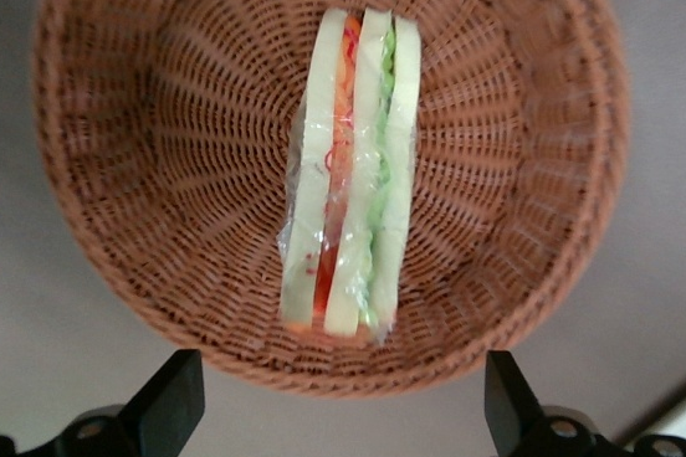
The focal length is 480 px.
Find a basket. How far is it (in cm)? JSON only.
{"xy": [158, 148], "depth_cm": 29.1}
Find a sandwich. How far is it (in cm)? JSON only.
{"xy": [352, 185], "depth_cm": 19.7}
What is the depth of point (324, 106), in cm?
20.8
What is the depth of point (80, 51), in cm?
24.2
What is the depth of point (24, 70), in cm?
29.2
